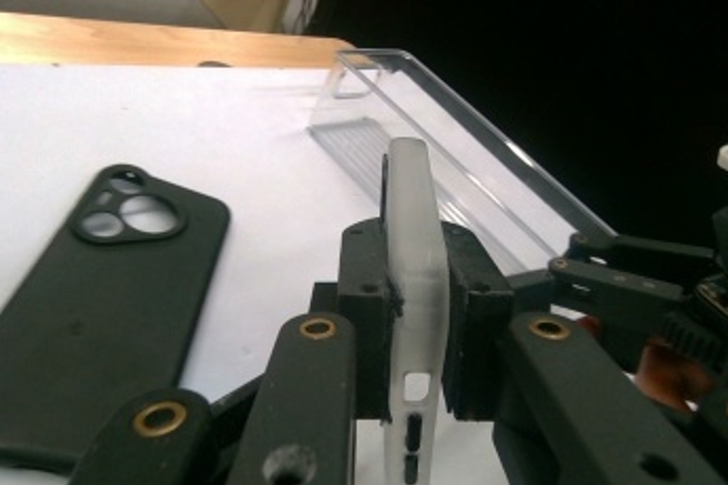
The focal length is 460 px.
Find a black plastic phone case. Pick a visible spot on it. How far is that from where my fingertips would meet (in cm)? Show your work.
Where the fingertips would meet: at (397, 261), depth ≈ 11.2 cm
Black plastic phone case: at (87, 338), depth ≈ 19.4 cm
Forward = object depth − fingertip depth = 19.4 − 11.2 = 8.2 cm
Right of the fingertips ≈ -12.5 cm
Down from the fingertips ≈ 3.4 cm
Distance = √(forward² + right² + down²) = √(8.2² + (-12.5)² + 3.4²) = 15.3 cm
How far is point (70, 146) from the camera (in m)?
0.27
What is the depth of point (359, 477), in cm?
21.9
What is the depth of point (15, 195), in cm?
23.6
